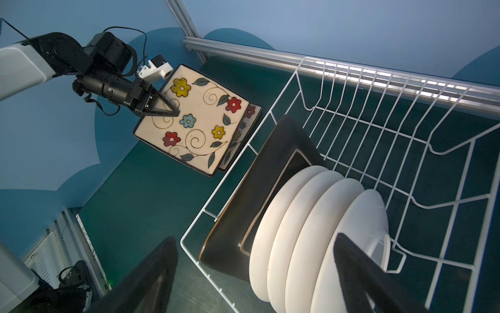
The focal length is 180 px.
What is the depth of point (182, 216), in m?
0.453
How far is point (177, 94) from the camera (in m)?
0.437
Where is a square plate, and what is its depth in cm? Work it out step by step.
Pixel: (193, 137)
Endpoints: (171, 156), (213, 80)
Apparent size = √((213 − 171)² + (156 − 80)²) = 87 px
True size ≈ 20.9 cm
Distance = focal length × true size / apparent size = 180 × 20.9 / 87 = 43.2 cm
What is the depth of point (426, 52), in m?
0.331
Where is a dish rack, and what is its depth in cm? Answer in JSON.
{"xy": [336, 122], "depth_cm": 42.7}
